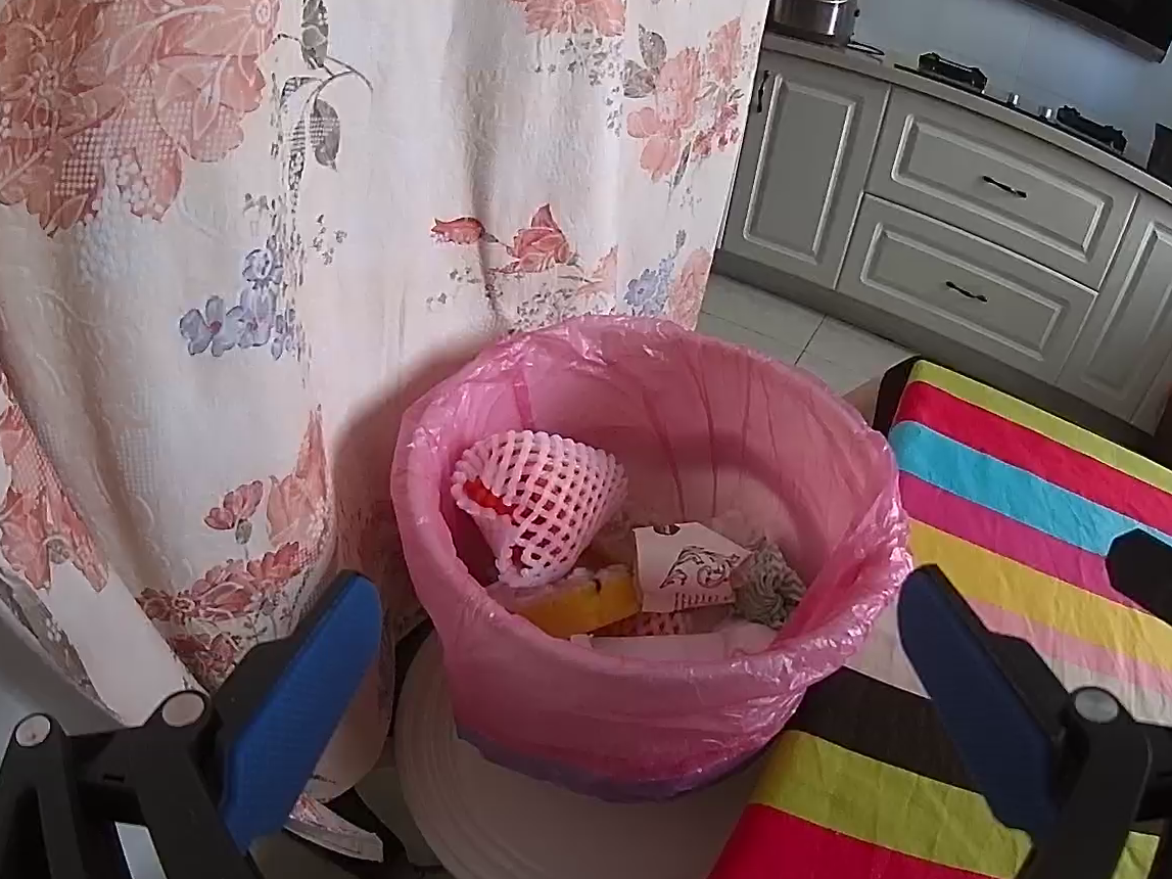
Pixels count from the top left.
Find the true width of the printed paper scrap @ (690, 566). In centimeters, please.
Around 6.2 cm across.

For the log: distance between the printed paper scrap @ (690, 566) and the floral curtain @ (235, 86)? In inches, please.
Close to 11.9 in.

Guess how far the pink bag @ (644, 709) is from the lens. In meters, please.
Depth: 0.206 m.

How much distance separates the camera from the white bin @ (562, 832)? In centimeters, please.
Approximately 30.1 cm.

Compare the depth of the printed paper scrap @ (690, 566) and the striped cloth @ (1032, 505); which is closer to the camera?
The closer one is the printed paper scrap.

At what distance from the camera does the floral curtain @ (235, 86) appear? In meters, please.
Somewhere near 0.140 m.

